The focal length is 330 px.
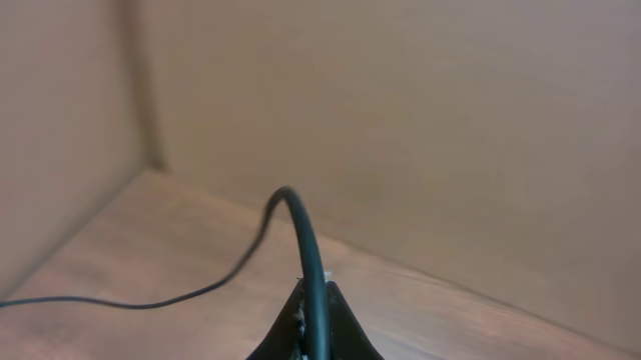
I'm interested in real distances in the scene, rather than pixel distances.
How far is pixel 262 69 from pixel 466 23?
0.977 feet

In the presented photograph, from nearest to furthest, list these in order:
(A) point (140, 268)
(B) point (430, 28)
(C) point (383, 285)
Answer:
1. (B) point (430, 28)
2. (A) point (140, 268)
3. (C) point (383, 285)

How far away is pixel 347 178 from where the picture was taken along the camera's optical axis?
2.002 ft

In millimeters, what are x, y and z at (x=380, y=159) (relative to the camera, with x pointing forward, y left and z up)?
(559, -100, 36)

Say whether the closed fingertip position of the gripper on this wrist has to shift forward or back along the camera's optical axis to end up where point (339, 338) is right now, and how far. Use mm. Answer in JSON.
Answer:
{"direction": "back", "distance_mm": 34}

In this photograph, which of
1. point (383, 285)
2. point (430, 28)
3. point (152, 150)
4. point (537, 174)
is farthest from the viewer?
point (152, 150)

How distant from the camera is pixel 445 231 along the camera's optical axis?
62.0cm

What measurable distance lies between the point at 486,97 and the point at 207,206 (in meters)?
0.583

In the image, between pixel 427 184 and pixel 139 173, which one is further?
pixel 139 173

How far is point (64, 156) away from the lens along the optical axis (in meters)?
0.547

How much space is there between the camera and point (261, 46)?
0.494m

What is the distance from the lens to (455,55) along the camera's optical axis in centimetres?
41.9

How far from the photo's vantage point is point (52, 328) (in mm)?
510

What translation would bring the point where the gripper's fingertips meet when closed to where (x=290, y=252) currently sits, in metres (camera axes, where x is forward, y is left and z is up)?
(0.592, 0.064, -0.118)

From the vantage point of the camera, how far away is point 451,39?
40.9cm

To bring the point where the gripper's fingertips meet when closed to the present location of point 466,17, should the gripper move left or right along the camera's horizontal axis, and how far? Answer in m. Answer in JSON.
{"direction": "right", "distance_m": 0.175}

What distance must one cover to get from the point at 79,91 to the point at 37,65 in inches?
3.05

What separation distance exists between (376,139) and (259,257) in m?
0.338

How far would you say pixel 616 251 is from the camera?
53.3 cm

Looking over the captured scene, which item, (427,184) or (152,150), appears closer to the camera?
(427,184)

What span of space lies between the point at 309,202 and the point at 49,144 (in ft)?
1.491

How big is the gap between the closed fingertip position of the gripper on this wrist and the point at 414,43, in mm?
412

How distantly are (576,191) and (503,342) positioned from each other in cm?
34.4

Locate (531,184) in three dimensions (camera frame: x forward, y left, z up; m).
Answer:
(0.503, -0.327, -0.006)

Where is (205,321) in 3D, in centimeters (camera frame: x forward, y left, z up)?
(56.1, 20.1, -24.5)

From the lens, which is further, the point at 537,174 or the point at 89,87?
the point at 89,87

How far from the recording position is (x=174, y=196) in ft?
2.388
